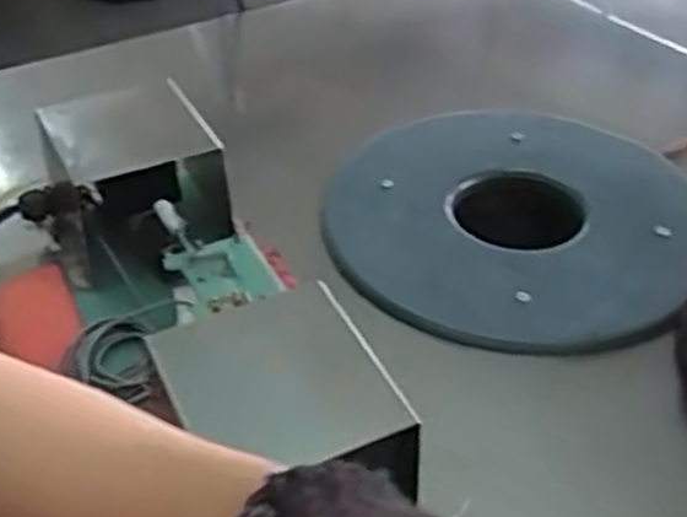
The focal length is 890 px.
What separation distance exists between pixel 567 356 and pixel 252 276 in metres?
0.227

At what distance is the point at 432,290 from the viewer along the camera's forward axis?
658 mm

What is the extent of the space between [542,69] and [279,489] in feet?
3.618

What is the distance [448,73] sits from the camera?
1.322 metres

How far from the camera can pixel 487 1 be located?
1.255m

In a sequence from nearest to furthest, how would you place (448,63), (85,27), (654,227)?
(654,227) → (448,63) → (85,27)

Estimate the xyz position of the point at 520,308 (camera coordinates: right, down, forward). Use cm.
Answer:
(12.9, 3.6, 64.7)

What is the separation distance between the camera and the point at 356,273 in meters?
0.670

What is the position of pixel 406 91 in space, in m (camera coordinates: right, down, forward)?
(0.096, -0.255, 1.360)

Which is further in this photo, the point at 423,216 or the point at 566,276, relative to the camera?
the point at 423,216

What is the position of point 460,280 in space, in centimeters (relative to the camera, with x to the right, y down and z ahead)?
(8.9, 1.7, 67.5)

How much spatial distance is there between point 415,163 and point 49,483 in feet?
1.735

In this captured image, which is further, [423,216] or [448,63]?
[448,63]

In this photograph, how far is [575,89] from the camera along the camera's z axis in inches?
49.72

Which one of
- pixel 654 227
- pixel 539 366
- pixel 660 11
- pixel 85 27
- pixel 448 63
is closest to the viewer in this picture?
pixel 539 366

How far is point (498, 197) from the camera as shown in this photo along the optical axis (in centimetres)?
74.8

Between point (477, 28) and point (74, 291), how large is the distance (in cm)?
81.6

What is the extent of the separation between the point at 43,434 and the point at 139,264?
1.188 feet

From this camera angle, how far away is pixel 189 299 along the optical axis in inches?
24.27

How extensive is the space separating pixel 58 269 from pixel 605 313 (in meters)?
0.399

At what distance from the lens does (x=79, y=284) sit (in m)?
0.658

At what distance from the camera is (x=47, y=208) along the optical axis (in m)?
0.704

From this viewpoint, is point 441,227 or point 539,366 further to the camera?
point 441,227
